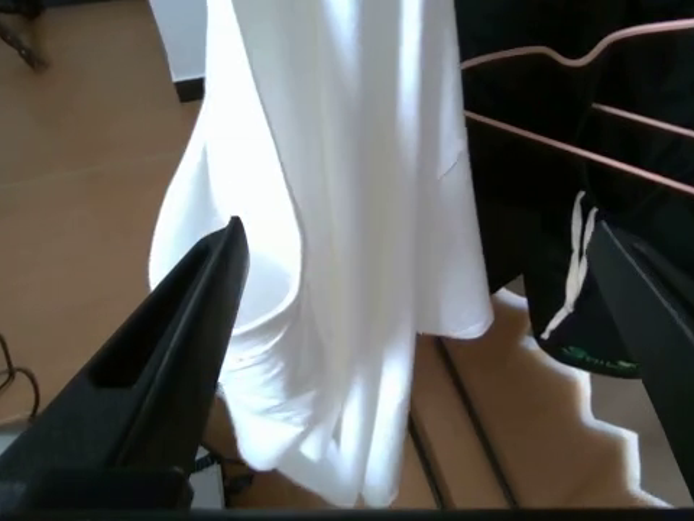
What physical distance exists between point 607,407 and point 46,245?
1.659 m

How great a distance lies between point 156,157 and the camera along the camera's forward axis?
1660 millimetres

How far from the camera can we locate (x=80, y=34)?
1.997 metres

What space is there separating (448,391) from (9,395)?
1.131 metres

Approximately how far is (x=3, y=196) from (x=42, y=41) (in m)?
0.780

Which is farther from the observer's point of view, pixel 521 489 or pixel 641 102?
pixel 521 489

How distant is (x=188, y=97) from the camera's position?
1770 mm

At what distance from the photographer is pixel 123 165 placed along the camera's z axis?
1.642 metres

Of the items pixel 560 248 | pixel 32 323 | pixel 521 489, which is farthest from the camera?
pixel 32 323

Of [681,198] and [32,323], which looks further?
[32,323]

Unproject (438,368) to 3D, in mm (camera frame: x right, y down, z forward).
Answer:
(257, 301, 1298)

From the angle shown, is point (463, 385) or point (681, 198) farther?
point (463, 385)

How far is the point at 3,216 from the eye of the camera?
5.082ft

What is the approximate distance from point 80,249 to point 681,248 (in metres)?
1.535

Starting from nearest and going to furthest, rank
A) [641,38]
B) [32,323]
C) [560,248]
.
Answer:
[641,38], [560,248], [32,323]

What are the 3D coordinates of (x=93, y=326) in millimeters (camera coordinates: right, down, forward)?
(-698, 182, 1351)

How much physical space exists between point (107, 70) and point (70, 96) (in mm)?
178

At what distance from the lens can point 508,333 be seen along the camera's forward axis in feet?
4.410

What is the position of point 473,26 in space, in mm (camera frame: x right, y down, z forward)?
(114, -211, 416)

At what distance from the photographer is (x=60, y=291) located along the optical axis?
1408 millimetres

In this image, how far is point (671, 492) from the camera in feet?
3.320

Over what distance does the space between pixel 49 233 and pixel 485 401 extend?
4.553 feet

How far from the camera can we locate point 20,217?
154.4 centimetres
